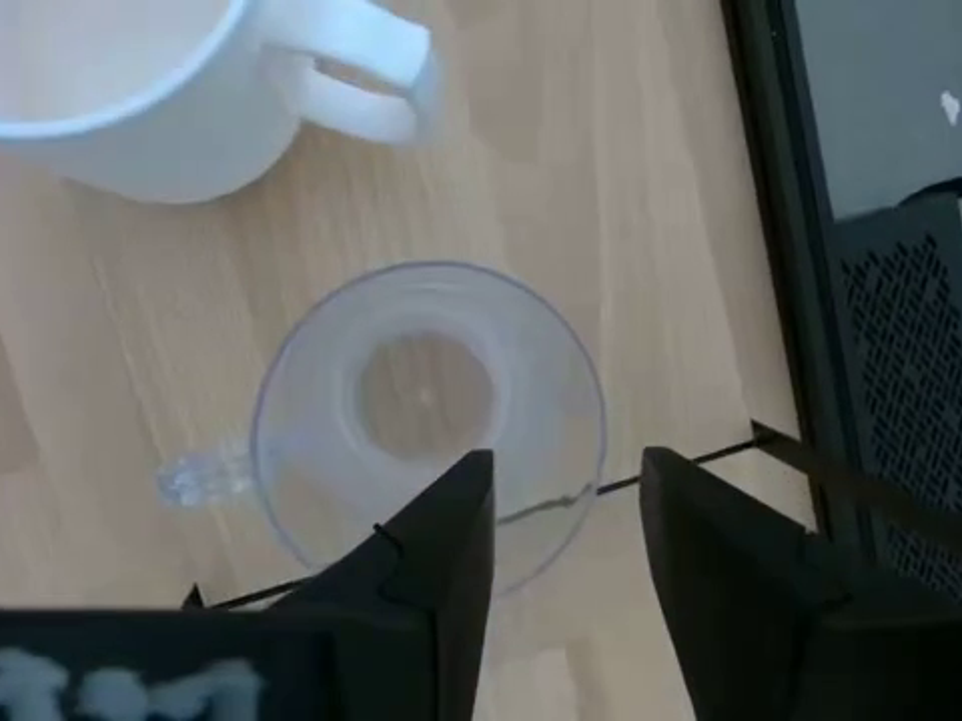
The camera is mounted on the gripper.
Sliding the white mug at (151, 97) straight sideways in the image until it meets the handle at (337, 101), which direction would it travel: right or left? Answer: right
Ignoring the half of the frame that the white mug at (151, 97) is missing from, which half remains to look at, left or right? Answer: left
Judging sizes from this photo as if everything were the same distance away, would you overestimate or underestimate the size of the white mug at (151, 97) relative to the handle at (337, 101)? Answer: overestimate
